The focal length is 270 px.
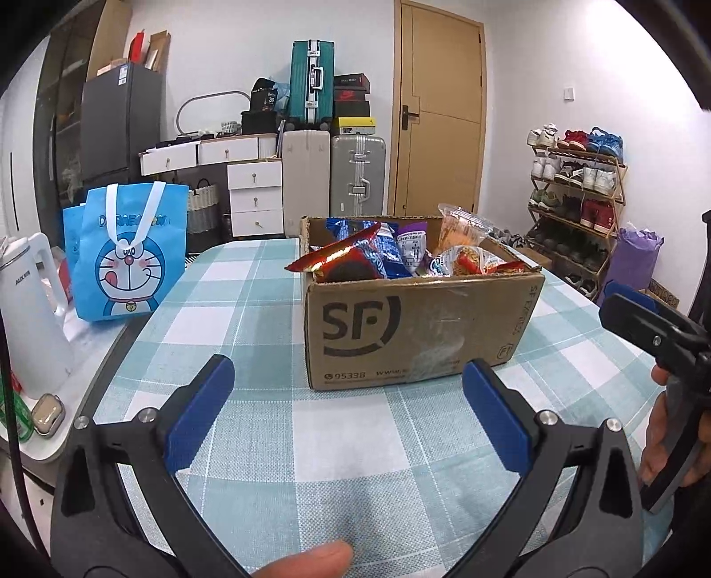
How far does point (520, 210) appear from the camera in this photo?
236.3cm

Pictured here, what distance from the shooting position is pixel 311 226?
1.150 feet

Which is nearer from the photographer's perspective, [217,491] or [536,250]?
[217,491]

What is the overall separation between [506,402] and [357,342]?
0.159 meters

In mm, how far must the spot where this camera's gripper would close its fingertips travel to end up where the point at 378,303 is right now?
81

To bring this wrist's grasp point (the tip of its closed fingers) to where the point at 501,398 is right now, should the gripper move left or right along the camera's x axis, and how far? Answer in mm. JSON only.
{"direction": "right", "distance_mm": 51}

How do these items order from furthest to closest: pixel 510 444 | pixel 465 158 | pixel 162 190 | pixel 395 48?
pixel 465 158, pixel 395 48, pixel 162 190, pixel 510 444

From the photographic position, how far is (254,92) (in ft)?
5.087

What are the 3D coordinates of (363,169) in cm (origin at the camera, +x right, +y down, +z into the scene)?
(11.7, -78.3, 185.9)

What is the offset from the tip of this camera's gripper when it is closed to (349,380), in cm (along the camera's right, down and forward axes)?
(0.2, 6.2, 11.6)

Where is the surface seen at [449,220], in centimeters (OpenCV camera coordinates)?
(12.3, -7.1, 31.1)

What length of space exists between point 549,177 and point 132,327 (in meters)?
2.406

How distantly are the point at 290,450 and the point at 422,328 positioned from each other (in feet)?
0.508

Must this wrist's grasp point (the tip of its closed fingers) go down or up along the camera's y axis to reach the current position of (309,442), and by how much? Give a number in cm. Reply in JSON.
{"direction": "down", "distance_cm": 10.6}

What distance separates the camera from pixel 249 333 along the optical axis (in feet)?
1.105

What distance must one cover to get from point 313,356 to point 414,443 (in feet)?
0.389

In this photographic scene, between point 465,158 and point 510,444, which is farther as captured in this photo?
point 465,158

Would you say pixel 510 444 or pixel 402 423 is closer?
pixel 510 444

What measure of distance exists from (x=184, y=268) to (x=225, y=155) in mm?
1449

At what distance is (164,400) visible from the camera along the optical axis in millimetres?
218

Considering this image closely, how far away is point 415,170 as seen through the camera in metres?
2.721

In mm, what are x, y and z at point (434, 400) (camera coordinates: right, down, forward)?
(87, 122, 244)

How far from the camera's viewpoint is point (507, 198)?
2543 mm

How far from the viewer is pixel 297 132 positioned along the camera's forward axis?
5.467 feet

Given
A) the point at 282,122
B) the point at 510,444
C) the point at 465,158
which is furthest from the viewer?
the point at 465,158

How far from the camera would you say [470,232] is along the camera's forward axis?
0.286 meters

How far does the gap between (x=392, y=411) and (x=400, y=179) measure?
2.808m
